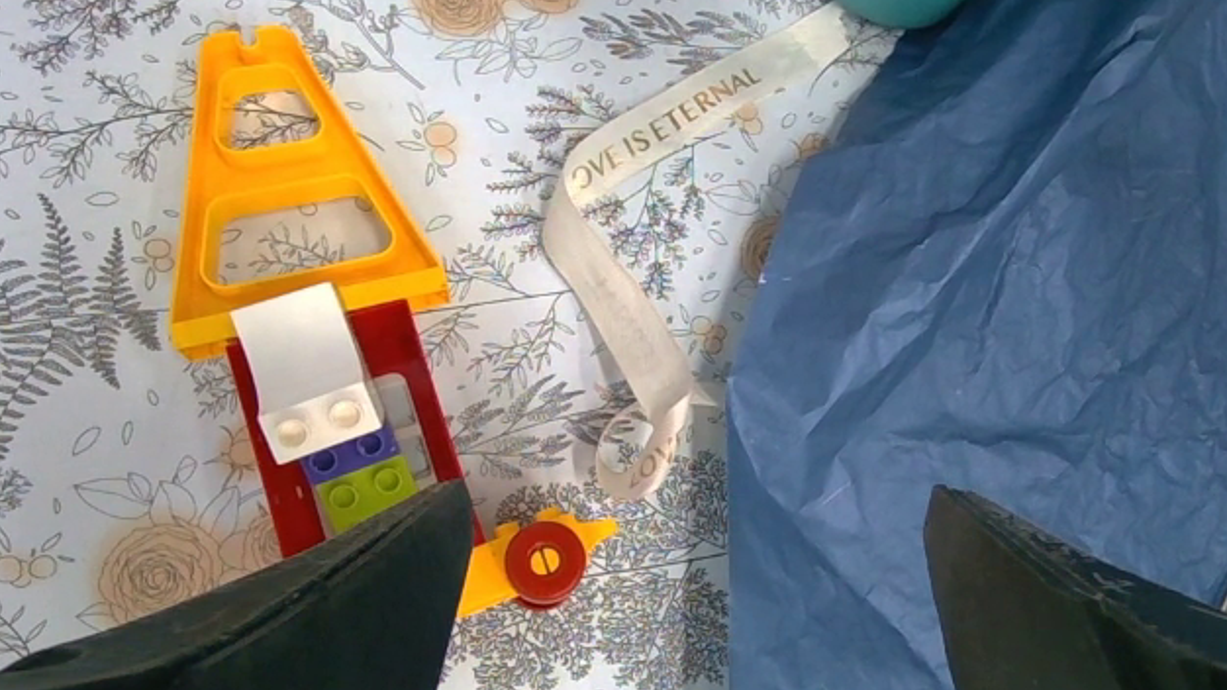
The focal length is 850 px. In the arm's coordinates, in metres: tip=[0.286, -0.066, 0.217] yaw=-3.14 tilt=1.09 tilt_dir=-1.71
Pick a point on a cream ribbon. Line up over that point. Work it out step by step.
Cream ribbon: at (679, 118)
Spot straight below the gripper: (585, 539)
Gap right in the picture ≈ 0.040 m
Gap up in the picture ≈ 0.191 m
Picture right, in the arm's axes = (cos(yaw), sin(yaw)) = (cos(-3.14), sin(-3.14)) = (-1.000, -0.002)
Picture up, in the arm's axes = (-sin(yaw), cos(yaw)) = (0.002, -1.000)
Move = gap right · picture right + gap up · picture up = 0.040 · (-1.000, -0.002) + 0.191 · (0.002, -1.000) = (-0.040, -0.191) m
New position = tip + move = (0.286, -0.066) + (-0.040, -0.191) = (0.246, -0.257) m
Distance to move = √((-0.040)² + (-0.191)²) = 0.195 m
Lined up before the move (within 0.02 m)? 0.195 ≥ 0.02, so no
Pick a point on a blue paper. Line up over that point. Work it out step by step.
Blue paper: at (1077, 208)
Spot straight below the gripper: (585, 539)
Gap right in the picture ≈ 0.230 m
Gap up in the picture ≈ 0.160 m
Picture right, in the arm's axes = (cos(yaw), sin(yaw)) = (cos(-3.14), sin(-3.14)) = (-1.000, -0.002)
Picture up, in the arm's axes = (-sin(yaw), cos(yaw)) = (0.002, -1.000)
Move = gap right · picture right + gap up · picture up = 0.230 · (-1.000, -0.002) + 0.160 · (0.002, -1.000) = (-0.230, -0.160) m
New position = tip + move = (0.286, -0.066) + (-0.230, -0.160) = (0.056, -0.226) m
Distance to move = √((-0.230)² + (-0.160)²) = 0.280 m
Lined up before the move (within 0.02 m)? 0.280 ≥ 0.02, so no
